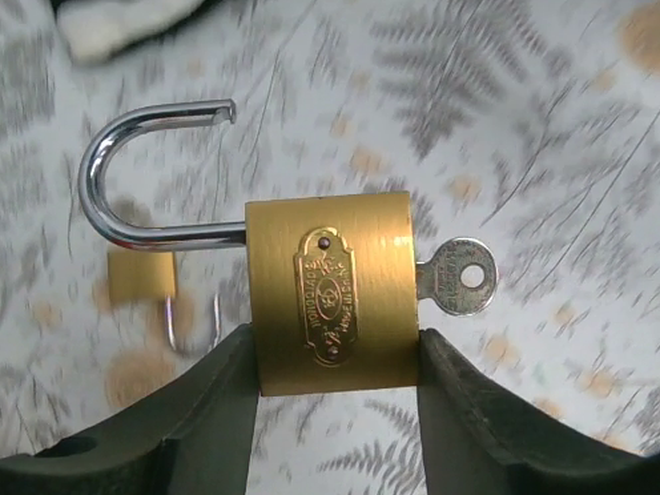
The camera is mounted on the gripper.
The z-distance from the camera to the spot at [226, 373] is 11 cm.
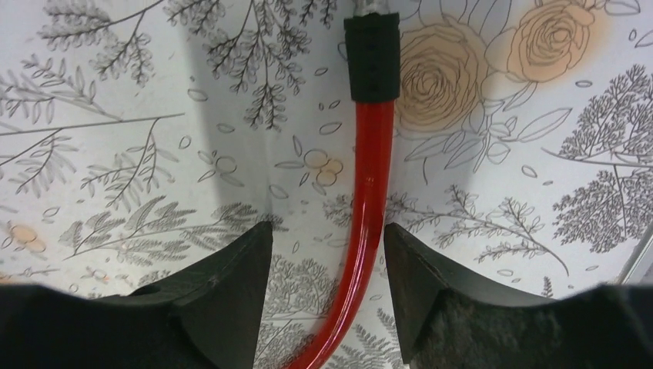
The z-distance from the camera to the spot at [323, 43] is 11 cm.
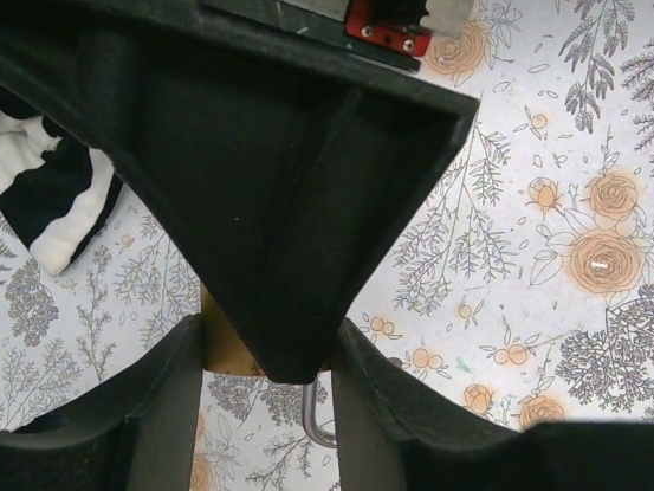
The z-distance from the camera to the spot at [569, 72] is 34 cm.
